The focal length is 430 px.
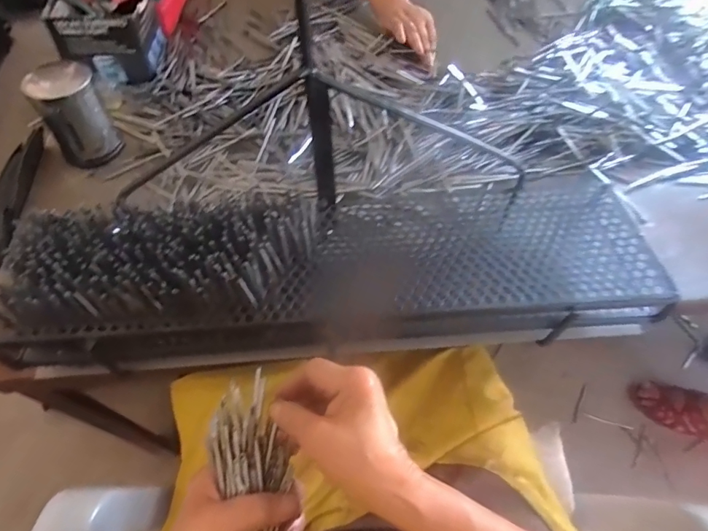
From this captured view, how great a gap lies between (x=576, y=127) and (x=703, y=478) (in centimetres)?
75.8

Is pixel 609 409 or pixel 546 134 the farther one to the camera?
pixel 609 409

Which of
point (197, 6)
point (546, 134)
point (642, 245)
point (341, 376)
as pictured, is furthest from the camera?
point (197, 6)

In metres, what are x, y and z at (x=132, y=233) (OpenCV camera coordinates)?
(-0.204, -0.029, 0.383)

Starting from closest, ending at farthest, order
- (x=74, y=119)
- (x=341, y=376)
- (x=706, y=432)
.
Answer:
(x=341, y=376), (x=74, y=119), (x=706, y=432)

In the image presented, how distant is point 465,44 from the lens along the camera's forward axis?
757mm

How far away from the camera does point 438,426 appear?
44.0 centimetres

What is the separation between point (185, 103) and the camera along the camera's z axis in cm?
63.7

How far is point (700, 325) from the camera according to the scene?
1.008 meters

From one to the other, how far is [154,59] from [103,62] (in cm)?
7.4

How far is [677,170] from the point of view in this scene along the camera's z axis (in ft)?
1.989

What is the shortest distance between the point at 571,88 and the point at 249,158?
469mm

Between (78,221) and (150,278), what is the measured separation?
4.16 inches

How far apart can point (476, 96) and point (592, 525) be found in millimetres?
541

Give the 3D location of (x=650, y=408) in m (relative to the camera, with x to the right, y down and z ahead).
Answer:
(0.607, 0.293, 0.922)

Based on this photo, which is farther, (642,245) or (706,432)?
(706,432)

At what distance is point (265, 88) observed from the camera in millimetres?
660

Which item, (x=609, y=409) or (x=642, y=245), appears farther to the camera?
(x=609, y=409)

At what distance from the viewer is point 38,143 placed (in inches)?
22.67

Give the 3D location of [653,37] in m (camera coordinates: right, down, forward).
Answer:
(0.469, -0.358, 0.705)

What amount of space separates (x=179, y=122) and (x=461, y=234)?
1.438ft

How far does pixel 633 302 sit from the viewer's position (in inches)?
15.21

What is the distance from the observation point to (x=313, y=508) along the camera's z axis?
15.21 inches
